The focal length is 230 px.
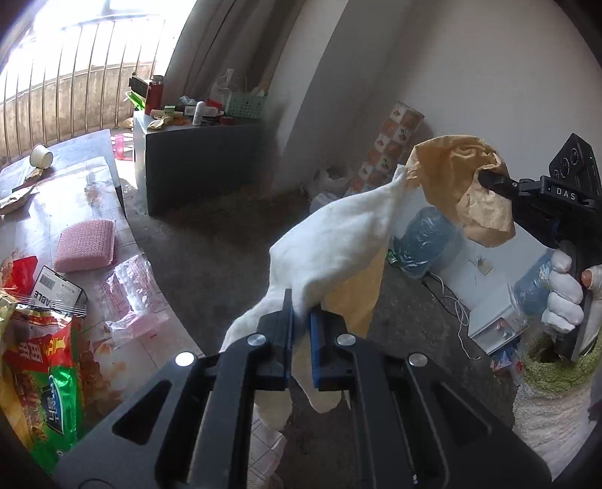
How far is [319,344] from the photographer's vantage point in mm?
78

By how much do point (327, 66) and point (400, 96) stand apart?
1.933 feet

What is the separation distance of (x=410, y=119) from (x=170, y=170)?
1208 millimetres

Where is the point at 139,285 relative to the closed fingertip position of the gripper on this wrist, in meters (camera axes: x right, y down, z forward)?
(-0.216, 0.026, 0.115)

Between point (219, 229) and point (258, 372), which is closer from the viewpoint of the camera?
point (258, 372)

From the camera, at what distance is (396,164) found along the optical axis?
121.5cm

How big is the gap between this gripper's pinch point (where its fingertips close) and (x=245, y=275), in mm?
822

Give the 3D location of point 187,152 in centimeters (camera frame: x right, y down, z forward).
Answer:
(-49.7, -37.4, 85.8)

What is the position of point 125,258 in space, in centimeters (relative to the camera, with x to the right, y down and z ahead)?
(-25.7, 2.7, 26.1)

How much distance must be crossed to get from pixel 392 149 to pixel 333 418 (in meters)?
1.291

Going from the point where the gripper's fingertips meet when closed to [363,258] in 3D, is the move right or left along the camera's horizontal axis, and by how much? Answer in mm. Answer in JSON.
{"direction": "right", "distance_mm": 30}

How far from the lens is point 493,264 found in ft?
3.628

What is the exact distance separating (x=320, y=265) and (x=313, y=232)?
0.077 ft

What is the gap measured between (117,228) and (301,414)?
0.718 m

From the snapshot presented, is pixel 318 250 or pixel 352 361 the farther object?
pixel 318 250

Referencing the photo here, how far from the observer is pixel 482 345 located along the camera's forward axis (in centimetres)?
104.3

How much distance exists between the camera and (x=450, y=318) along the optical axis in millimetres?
1165

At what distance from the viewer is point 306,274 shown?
0.110 meters

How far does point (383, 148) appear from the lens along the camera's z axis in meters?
1.168

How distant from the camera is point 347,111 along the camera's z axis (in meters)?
1.263

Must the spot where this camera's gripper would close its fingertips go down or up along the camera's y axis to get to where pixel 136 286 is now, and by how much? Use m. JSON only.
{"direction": "down", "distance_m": 0.027}

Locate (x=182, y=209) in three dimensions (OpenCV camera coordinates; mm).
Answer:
(-595, -149, 1029)

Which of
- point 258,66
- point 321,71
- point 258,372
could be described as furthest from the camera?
point 258,66

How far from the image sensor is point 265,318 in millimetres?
93

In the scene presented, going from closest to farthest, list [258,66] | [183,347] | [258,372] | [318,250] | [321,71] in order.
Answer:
[258,372], [318,250], [183,347], [321,71], [258,66]

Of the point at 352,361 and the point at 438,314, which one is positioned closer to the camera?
the point at 352,361

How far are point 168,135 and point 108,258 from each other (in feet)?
2.310
